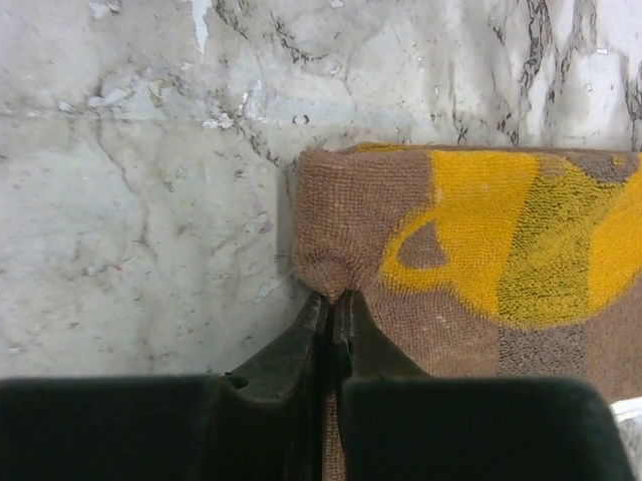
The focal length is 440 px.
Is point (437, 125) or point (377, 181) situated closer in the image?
point (377, 181)

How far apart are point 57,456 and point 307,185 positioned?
109 mm

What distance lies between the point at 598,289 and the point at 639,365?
0.171ft

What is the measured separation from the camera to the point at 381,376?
7.6cm

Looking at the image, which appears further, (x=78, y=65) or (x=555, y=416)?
(x=78, y=65)

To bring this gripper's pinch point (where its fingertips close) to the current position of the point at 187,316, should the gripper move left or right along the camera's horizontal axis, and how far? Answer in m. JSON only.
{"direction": "left", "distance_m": 0.049}

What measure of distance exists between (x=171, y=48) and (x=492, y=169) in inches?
4.36

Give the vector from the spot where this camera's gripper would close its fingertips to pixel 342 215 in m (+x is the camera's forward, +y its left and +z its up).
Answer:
(-0.012, -0.001, 0.027)

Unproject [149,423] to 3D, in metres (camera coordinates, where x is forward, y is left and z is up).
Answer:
(0.033, 0.012, -0.013)

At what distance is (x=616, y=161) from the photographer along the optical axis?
0.17m

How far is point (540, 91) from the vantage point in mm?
174

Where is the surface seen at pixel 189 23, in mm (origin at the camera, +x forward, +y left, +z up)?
(134, 39, 65)

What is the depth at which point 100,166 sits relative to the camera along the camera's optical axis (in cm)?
13.3

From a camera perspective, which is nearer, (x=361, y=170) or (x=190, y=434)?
(x=190, y=434)

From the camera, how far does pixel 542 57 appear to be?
0.17 metres

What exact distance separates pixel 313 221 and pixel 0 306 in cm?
9.2

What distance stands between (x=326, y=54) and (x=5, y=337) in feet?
0.43

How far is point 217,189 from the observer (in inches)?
5.63

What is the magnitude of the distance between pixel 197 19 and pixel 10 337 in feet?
0.35

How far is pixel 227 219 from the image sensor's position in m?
0.14

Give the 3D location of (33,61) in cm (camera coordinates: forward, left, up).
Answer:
(12.4, 7.8, 4.9)

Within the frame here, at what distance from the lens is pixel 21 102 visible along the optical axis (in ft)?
0.41

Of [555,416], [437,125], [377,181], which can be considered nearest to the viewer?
[555,416]

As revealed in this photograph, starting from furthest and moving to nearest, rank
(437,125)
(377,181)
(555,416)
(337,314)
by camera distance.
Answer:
(437,125) → (377,181) → (337,314) → (555,416)

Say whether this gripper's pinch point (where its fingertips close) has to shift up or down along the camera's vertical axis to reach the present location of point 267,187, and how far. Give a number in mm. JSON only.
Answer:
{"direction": "up", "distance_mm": 37}

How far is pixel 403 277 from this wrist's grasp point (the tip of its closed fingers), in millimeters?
25

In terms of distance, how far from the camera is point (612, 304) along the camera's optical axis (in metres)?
0.18
